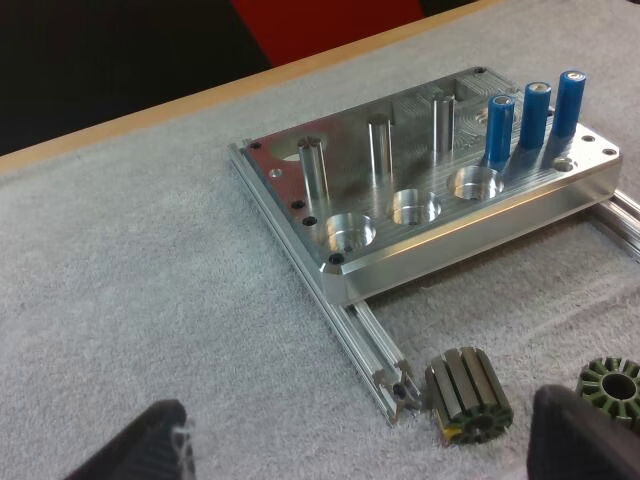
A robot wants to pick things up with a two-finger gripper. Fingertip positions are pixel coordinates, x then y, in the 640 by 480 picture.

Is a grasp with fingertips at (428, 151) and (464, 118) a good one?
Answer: Yes

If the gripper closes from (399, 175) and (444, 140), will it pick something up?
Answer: No

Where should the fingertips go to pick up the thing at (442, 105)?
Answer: [[425, 152], [457, 114]]

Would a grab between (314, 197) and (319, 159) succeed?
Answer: Yes

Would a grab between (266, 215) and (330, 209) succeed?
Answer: No

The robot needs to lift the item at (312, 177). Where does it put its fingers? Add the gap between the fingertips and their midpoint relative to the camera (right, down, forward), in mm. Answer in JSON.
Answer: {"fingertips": [[289, 182], [340, 174]], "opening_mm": 38, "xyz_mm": [-13, -53, 446]}

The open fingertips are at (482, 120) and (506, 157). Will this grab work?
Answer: Yes

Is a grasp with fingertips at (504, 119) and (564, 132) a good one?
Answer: No

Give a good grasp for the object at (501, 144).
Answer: [[474, 141], [522, 136]]

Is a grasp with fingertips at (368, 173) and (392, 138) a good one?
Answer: Yes

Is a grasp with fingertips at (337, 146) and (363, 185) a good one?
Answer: No

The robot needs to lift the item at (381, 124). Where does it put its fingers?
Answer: [[355, 157], [405, 153]]

